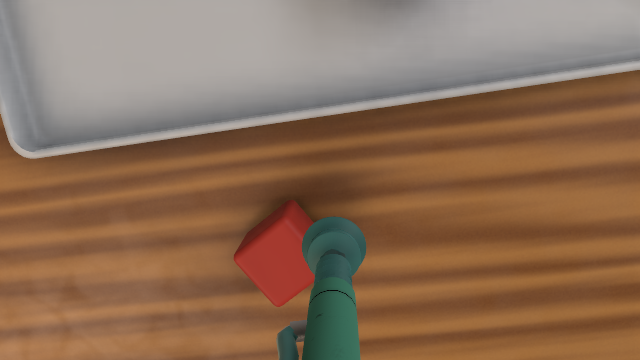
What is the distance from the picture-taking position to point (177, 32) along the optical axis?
0.314 m

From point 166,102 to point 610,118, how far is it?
0.319 metres

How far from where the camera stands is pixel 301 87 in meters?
0.318

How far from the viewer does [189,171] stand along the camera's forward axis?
0.341 meters

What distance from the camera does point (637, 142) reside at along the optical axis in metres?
0.323

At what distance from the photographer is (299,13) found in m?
0.308

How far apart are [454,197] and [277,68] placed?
0.162m

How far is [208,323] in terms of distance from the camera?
368 mm

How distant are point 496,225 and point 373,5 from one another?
0.185 meters

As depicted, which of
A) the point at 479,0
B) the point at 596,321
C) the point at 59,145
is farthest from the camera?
the point at 596,321

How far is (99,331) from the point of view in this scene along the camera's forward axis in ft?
1.227

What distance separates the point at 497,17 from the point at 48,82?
12.60 inches

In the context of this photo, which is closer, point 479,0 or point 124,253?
point 479,0

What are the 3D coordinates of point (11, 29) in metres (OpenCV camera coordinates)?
(-0.218, -0.107, 0.317)

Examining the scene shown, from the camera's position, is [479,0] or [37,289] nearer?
[479,0]

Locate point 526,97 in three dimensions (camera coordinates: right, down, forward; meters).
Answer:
(0.147, -0.059, 0.320)

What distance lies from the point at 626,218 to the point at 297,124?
0.840ft

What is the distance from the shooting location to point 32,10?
0.314 m

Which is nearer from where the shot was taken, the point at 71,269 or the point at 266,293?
the point at 266,293

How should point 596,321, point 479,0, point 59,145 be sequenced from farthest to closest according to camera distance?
1. point 596,321
2. point 59,145
3. point 479,0

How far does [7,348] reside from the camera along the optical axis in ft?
1.250

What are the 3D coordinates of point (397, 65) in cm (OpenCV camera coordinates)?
(5.4, -8.0, 31.3)

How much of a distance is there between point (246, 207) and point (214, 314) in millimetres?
96
